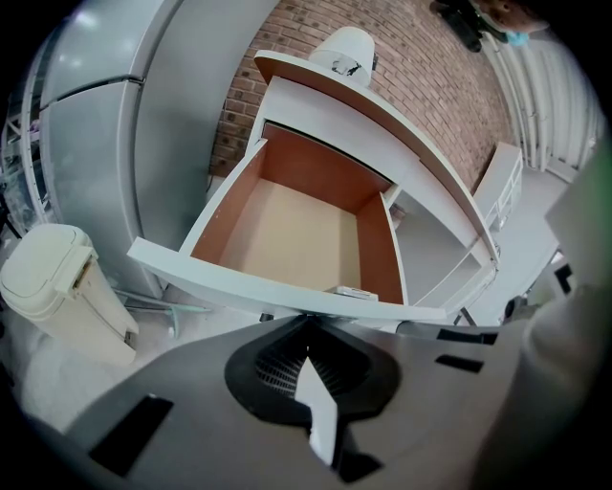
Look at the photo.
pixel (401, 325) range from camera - 0.125 metres.
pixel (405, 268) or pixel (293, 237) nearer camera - Pixel (293, 237).
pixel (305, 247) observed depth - 0.287 metres.
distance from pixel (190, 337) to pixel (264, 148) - 0.672 metres.
